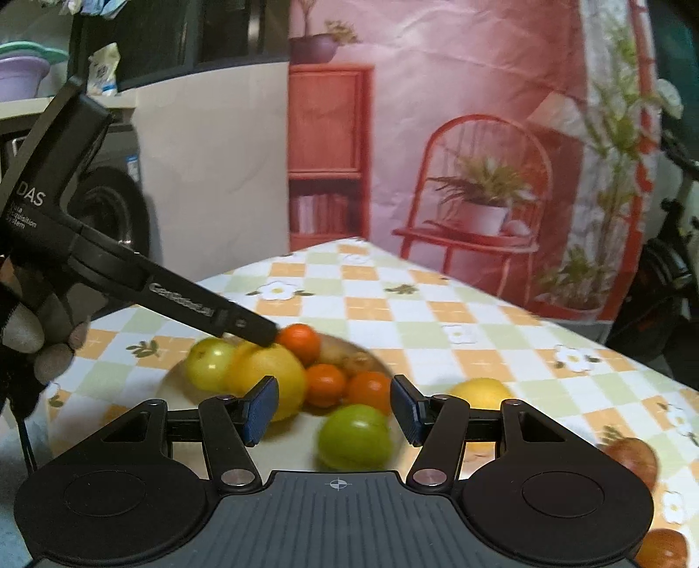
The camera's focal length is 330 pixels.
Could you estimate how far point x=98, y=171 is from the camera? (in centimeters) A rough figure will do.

Somewhere near 74 cm.

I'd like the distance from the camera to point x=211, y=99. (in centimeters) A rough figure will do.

Approximately 91 cm.

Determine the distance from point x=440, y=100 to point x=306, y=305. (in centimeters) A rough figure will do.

approx 63 cm

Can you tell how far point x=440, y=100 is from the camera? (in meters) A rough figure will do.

The camera is 0.65 m from point x=440, y=100.

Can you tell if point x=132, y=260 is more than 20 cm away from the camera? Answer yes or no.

No

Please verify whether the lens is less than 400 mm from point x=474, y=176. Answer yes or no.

No

